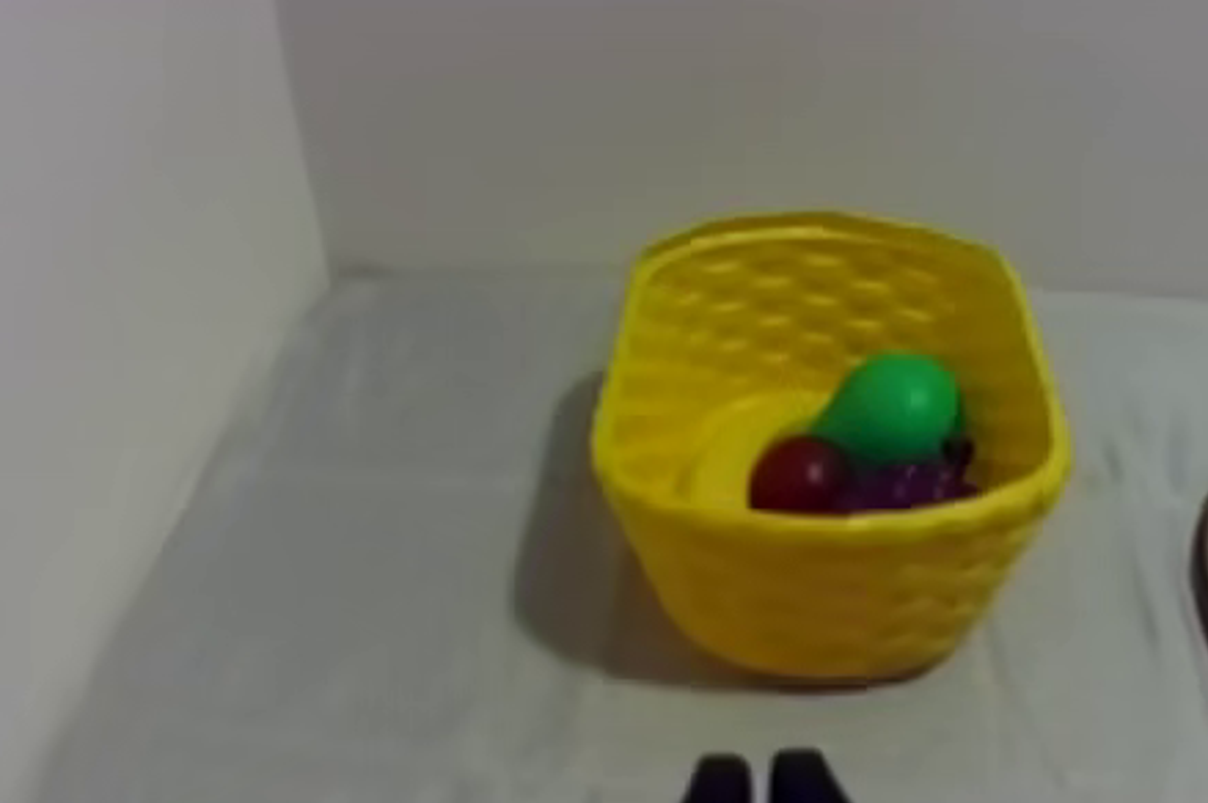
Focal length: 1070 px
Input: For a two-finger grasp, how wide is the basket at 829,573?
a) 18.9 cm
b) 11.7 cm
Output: a
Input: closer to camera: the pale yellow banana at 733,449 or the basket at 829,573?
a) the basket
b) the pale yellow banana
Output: a
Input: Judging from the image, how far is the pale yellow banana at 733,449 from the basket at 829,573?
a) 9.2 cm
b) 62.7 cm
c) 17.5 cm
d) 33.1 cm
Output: c
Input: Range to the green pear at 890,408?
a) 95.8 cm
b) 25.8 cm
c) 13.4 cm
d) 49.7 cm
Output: d
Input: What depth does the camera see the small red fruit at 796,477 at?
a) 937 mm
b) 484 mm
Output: b
